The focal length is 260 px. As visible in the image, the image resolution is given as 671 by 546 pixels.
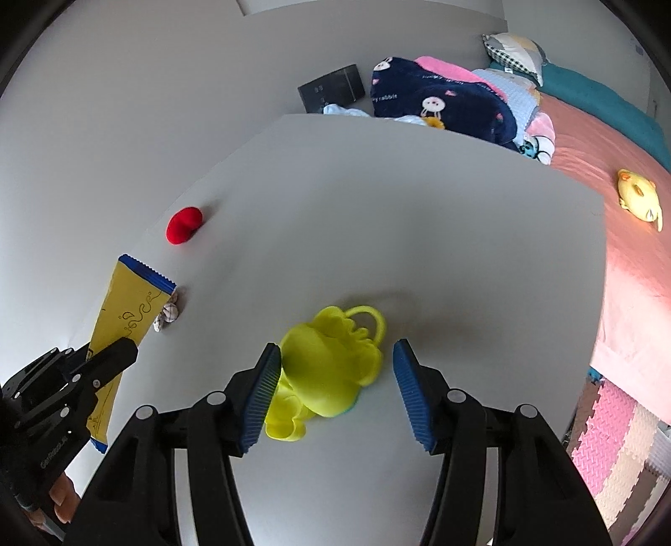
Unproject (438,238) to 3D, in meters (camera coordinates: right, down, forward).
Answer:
(0.070, -0.032, 0.168)

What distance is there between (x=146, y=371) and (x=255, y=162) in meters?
0.280

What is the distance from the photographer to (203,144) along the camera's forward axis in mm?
317

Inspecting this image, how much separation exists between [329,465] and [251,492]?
0.178 ft

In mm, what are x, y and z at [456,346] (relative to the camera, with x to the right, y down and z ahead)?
(66, 34, 128)

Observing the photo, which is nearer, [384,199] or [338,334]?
[338,334]

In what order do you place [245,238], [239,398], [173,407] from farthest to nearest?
[245,238]
[173,407]
[239,398]

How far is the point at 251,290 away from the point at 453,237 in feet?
0.499

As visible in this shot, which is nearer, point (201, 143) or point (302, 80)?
point (201, 143)

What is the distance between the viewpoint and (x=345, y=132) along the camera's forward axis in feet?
0.936

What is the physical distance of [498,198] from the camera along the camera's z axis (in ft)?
0.565

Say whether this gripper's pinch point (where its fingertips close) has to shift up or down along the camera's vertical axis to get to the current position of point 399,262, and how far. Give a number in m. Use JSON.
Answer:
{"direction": "up", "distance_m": 0.051}

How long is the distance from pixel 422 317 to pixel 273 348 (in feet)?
0.276

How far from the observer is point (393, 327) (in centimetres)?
14.4

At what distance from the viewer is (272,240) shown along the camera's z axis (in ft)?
0.684

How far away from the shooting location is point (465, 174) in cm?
19.4

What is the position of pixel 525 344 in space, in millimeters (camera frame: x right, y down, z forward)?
(107, 34, 115)

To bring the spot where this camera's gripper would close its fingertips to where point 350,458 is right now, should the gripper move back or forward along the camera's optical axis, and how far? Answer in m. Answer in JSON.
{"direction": "back", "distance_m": 0.018}

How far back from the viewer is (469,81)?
34.0cm

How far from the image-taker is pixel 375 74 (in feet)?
1.324

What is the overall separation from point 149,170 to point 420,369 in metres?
0.405

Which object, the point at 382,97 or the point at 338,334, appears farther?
the point at 382,97

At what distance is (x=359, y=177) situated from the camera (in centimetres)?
22.5

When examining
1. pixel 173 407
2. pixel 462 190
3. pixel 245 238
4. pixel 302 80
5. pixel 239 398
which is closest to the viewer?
pixel 239 398

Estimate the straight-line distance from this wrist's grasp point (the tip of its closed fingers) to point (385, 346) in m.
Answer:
0.027

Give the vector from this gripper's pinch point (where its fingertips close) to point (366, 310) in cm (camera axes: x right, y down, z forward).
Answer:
(1.6, -2.1, 1.9)

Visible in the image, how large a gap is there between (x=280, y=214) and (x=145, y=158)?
9.96 inches
